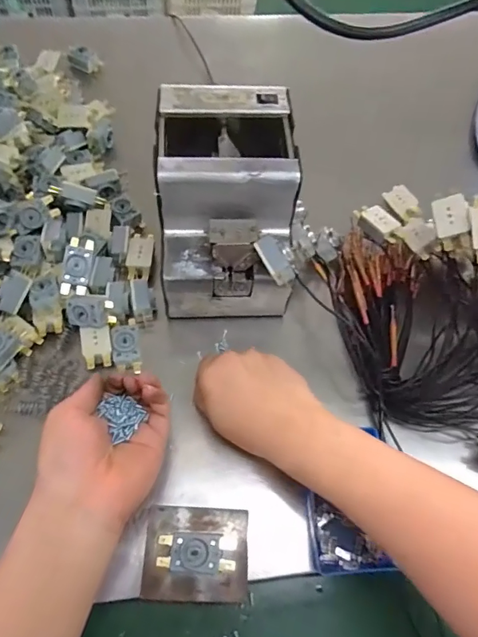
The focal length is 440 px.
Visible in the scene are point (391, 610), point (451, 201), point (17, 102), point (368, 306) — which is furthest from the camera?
point (17, 102)

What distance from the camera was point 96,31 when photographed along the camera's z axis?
2.238ft

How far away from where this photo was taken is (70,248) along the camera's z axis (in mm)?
446

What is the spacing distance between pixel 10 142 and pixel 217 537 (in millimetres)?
455

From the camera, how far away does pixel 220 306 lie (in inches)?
17.50

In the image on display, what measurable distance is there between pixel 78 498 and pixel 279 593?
203 mm

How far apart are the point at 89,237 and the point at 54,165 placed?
119 mm

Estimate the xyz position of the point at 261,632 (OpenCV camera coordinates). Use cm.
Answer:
(1.8, 25.5, 35.5)

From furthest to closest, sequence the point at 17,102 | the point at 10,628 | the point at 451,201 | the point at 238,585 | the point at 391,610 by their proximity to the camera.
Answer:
1. the point at 17,102
2. the point at 451,201
3. the point at 391,610
4. the point at 238,585
5. the point at 10,628

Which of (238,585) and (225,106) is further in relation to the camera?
(225,106)

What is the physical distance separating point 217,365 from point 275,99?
0.257 meters

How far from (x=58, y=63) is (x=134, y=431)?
0.565 m

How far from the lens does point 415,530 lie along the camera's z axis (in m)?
0.275

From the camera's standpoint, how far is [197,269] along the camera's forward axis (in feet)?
1.318

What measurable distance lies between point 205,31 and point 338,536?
748 mm

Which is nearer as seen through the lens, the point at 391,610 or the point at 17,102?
the point at 391,610

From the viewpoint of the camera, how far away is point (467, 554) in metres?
0.259

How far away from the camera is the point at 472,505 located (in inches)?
10.61

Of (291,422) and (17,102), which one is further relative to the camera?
(17,102)

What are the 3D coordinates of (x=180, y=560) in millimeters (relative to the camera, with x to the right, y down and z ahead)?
(-44, 179, 324)

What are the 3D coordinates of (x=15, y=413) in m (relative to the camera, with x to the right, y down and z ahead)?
(-0.209, 0.089, 0.409)

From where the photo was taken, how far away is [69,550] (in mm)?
274

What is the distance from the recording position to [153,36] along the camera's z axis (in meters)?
0.705
